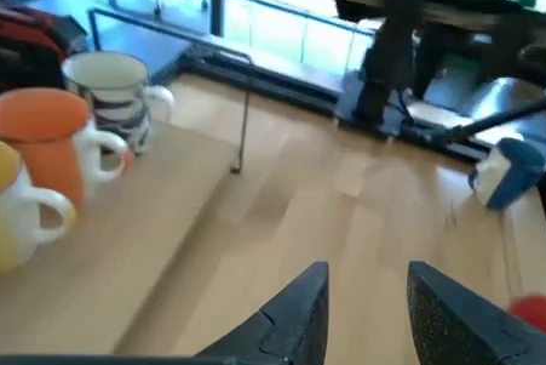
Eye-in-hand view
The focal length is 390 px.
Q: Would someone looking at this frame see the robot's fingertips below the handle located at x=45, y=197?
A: Yes.
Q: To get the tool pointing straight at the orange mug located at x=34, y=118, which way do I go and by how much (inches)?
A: Shift 11.8 inches to the left and 0.3 inches up.
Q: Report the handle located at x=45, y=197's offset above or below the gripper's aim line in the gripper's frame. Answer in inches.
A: The gripper's vertical error to the handle located at x=45, y=197, expressed in its own frame, is 1.8 inches down.
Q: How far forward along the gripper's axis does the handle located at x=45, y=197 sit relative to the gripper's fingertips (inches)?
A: I'd say 8.3 inches.
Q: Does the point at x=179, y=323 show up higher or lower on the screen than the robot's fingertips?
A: In the 2D image, the point at x=179, y=323 appears lower than the robot's fingertips.
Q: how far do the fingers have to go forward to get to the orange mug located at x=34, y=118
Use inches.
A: 11.3 inches from the fingertips.
